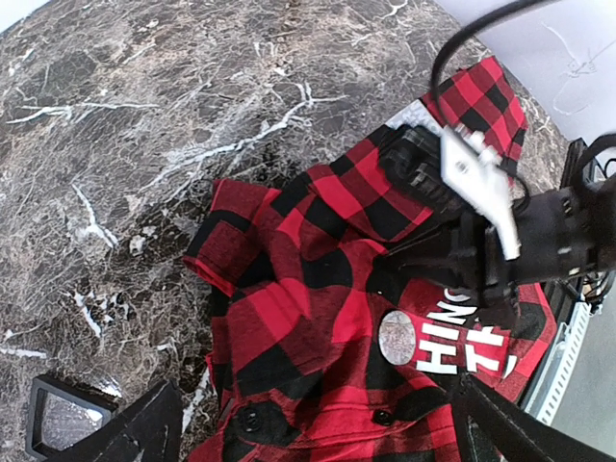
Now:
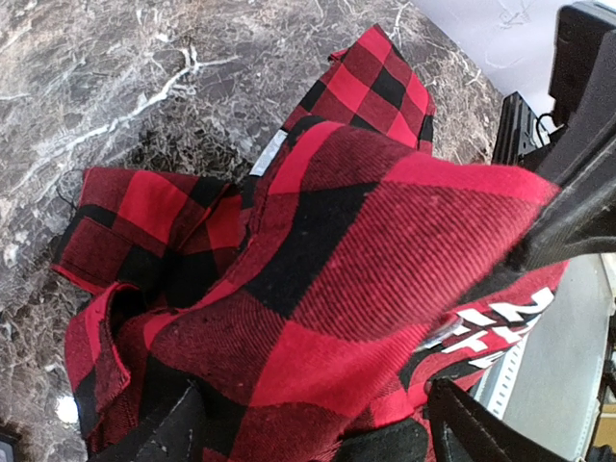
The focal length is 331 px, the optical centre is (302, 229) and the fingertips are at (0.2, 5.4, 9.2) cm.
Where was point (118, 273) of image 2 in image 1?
[246, 271]
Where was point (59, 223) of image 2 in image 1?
[187, 223]
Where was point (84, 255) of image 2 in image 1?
[220, 253]
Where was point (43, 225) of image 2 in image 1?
[171, 223]
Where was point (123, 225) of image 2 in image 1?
[255, 232]
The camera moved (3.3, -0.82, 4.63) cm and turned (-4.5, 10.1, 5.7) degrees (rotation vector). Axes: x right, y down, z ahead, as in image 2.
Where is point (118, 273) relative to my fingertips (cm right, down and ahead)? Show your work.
Match in image 1: (246, 271)
Lens distortion: too large to triangulate
Depth: about 18.2 cm
Right of the camera: about -11.4 cm
Down from the camera: about 2.7 cm
Offset = (right, down, depth) - fingertips = (-11.4, 2.7, 18.2) - (0.2, 5.4, 9.2) = (-11.6, -2.7, 9.0) cm
Would the fingertips close on that exact spot? no
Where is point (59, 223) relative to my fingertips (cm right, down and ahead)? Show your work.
Match in image 1: (187, 223)
Lens distortion: too large to triangulate
Depth: about 18.7 cm
Right of the camera: about -17.0 cm
Down from the camera: about -0.4 cm
Offset = (right, down, depth) - fingertips = (-17.0, -0.4, 18.7) - (0.2, 5.4, 9.2) = (-17.2, -5.8, 9.5) cm
Would the fingertips close on that exact spot? no
